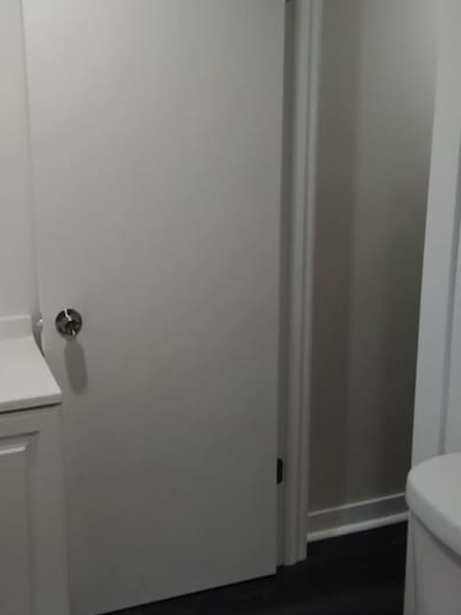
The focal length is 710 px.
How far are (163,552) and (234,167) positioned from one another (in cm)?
118

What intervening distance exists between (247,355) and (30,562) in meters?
0.83

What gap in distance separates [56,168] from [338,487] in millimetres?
1515

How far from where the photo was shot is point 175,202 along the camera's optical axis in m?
1.96

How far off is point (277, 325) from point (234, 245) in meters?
0.30

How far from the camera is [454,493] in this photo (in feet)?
4.26

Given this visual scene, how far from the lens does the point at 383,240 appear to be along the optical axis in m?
2.42

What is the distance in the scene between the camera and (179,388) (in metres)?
2.10

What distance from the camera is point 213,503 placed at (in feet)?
7.30

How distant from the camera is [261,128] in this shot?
2006 mm

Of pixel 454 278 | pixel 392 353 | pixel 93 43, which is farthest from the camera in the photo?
pixel 392 353

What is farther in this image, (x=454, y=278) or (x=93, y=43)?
(x=93, y=43)

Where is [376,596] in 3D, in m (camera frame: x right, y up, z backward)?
(0.45, -0.89, -2.26)

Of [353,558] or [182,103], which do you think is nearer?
[182,103]

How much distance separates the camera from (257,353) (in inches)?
85.4

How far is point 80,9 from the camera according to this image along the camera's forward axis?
5.78ft

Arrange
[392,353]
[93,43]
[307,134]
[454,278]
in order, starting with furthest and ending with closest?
[392,353] → [307,134] → [93,43] → [454,278]

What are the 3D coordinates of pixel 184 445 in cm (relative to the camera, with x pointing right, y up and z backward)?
(-14, -41, -214)

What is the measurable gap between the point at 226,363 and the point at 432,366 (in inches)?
29.5

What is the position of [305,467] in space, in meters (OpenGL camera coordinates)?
(0.25, -0.53, -2.38)

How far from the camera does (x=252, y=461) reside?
2.24 metres

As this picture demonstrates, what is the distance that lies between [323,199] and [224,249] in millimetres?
451
